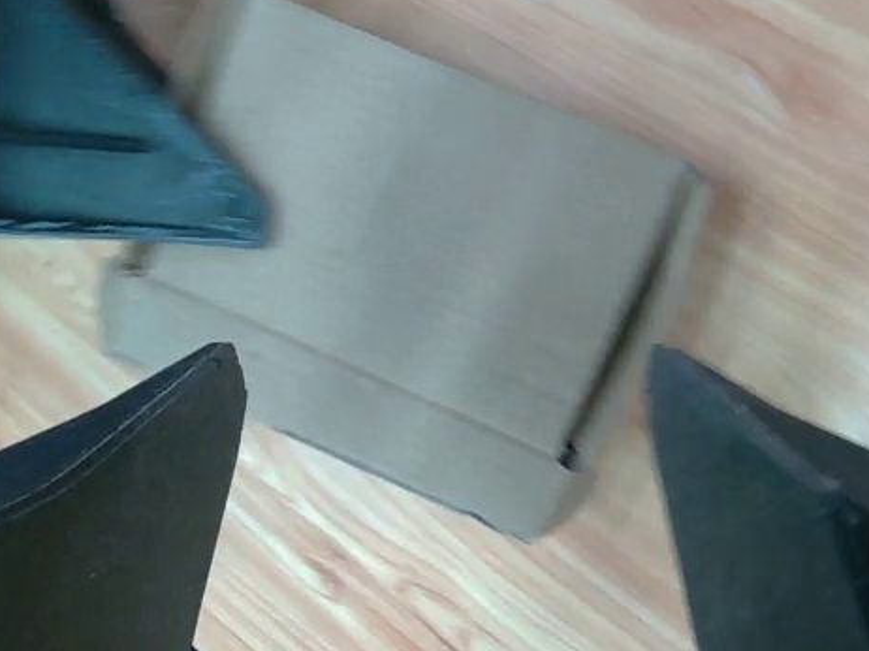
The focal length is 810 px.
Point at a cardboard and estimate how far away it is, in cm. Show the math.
Position in the image: (446, 311)
Endpoints: (316, 443), (477, 80)
Span in the image = sqrt((477 - 316)**2 + (443 - 80)**2) = 397 px
Actual span ~ 10.6 cm
Depth = focal length * actual span / span in the image = 810 * 10.6 / 397 = 21.6 cm
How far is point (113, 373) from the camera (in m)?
0.30
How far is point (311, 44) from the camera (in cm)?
21.1
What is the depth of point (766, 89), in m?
0.21
